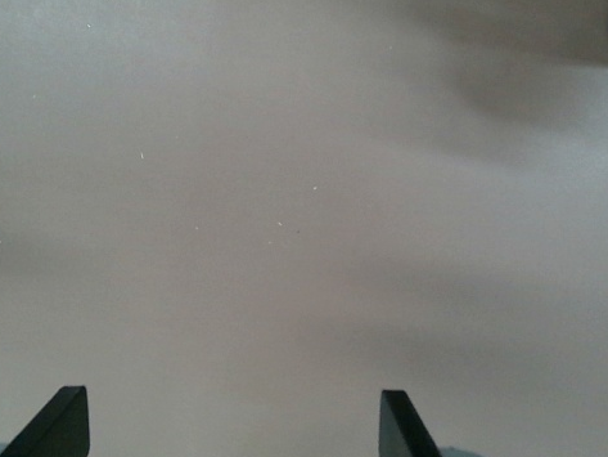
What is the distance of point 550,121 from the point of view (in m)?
0.549

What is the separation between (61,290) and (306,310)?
0.287 meters

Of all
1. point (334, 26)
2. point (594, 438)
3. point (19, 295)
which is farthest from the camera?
point (594, 438)

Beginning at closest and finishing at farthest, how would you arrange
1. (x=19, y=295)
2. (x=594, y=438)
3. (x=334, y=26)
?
(x=334, y=26) → (x=19, y=295) → (x=594, y=438)

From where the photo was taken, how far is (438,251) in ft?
1.886

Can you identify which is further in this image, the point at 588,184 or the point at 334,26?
the point at 588,184

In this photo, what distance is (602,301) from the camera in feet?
1.962

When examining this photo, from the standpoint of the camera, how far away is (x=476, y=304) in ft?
1.940

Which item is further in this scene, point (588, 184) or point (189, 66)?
point (588, 184)

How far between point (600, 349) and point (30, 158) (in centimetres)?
69.5

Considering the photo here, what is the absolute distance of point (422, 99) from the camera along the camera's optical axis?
1.760ft

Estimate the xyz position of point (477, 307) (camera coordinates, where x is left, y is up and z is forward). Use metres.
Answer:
(-0.201, -0.091, 0.592)

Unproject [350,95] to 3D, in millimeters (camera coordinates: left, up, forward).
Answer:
(-49, 141, 532)

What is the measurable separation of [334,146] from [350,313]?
0.636ft

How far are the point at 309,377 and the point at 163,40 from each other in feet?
1.365

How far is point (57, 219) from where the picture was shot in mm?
543

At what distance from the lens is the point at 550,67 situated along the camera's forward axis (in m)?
0.537

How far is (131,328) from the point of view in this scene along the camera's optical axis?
57.6 centimetres

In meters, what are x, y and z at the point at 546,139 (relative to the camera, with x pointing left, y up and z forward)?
(-0.263, 0.097, 0.553)

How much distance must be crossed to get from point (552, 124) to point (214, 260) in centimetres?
39.9

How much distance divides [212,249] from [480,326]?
1.065 feet

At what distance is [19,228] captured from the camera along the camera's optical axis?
54.3cm

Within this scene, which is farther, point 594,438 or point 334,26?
point 594,438
